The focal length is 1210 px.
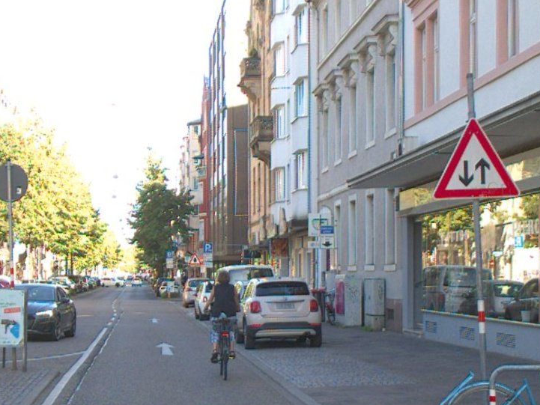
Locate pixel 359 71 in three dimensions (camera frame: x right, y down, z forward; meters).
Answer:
(2.80, -3.90, 38.49)

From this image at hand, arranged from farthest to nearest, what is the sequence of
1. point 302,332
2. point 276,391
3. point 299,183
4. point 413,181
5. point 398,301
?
1. point 299,183
2. point 398,301
3. point 413,181
4. point 302,332
5. point 276,391

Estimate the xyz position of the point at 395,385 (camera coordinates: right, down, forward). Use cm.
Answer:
(186, 258, 1797)

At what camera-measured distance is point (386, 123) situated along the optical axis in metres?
34.2

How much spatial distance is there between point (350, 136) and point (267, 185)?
1025 inches

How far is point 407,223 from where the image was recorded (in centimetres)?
3136

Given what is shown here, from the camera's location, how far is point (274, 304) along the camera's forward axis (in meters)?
27.5

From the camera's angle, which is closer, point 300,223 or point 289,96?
point 300,223

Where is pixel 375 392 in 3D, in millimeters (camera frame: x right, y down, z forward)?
(1469, 2527, 16874)

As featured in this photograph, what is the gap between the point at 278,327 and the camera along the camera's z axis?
2736 cm

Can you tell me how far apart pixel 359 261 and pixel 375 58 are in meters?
6.30

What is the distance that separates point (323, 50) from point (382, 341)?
1924 cm

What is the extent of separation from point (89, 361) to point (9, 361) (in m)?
1.65

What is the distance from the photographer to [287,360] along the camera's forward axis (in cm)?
2360

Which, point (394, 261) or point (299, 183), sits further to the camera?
point (299, 183)

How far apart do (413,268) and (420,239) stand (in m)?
0.73

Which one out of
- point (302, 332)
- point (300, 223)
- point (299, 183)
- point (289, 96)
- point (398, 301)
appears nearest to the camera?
point (302, 332)

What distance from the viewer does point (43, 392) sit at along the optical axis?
1573 centimetres

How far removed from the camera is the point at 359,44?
127 ft

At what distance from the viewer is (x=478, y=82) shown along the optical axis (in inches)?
982

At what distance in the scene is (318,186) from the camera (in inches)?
1837

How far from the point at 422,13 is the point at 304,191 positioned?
18860mm

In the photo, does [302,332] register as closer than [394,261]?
Yes
